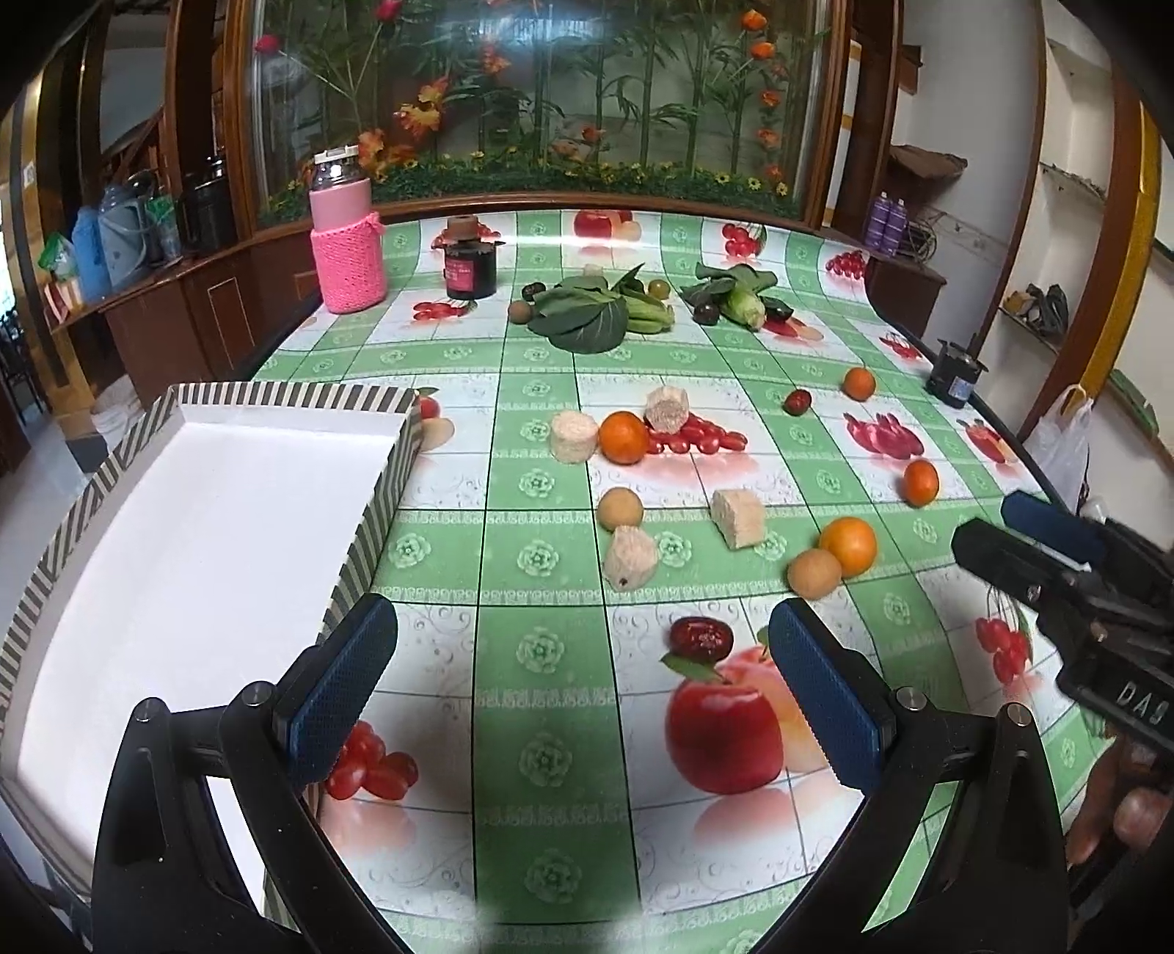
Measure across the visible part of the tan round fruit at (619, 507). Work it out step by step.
Actual size ~ 2.4 cm
Opposite edges: (596, 512), (642, 504)
Size in the image = sqrt((642 - 596)**2 + (512 - 504)**2) = 47 px
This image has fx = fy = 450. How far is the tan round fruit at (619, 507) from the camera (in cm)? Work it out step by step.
Depth = focal length * actual size / size in the image = 450 * 2.4 / 47 = 23.0 cm
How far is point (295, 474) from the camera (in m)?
0.24
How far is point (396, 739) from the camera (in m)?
0.15
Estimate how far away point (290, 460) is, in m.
0.25
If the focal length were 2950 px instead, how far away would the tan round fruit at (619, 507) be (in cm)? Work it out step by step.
Depth = focal length * actual size / size in the image = 2950 * 2.4 / 47 = 150.6 cm
